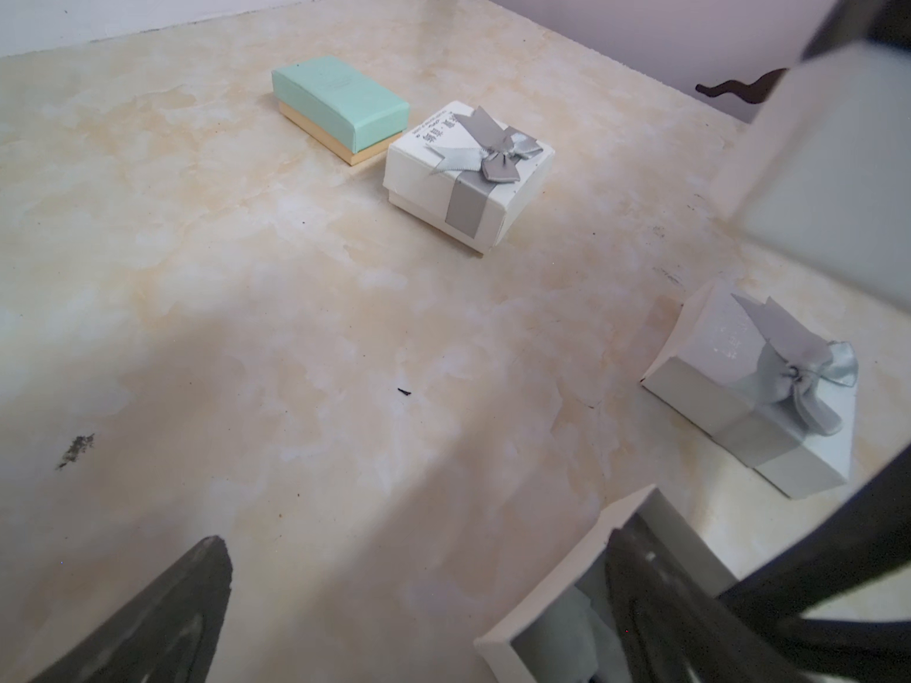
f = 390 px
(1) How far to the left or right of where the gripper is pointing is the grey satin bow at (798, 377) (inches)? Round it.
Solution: The lateral move that lines the hand up with the grey satin bow at (798, 377) is 7 inches to the right.
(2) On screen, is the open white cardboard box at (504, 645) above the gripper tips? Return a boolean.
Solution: False.
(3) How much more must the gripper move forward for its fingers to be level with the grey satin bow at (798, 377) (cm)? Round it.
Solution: Looking down the gripper's axis, the fingertips are behind the grey satin bow at (798, 377) by 9 centimetres.
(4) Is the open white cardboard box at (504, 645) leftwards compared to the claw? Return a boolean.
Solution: False
